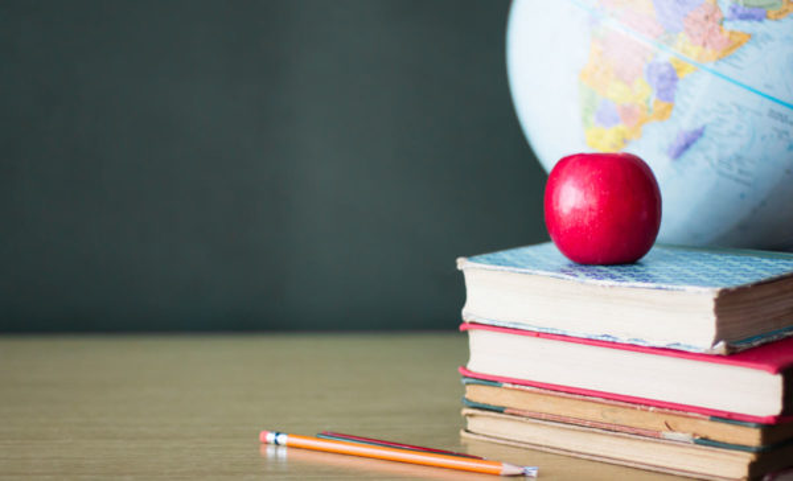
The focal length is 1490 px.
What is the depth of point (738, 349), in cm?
86.7
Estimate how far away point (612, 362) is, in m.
0.902
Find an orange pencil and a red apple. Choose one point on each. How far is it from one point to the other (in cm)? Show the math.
Orange pencil: pixel (394, 455), depth ≈ 91.1 cm
Red apple: pixel (603, 208), depth ≈ 92.6 cm
Gap in the image plane ≈ 19.9 cm
Depth gap = 92.6 - 91.1 = 1.5 cm
Total distance = √(gap in the image plane² + depth gap²) = √(19.9² + 1.5²) = 20.0 cm
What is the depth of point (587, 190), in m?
0.931
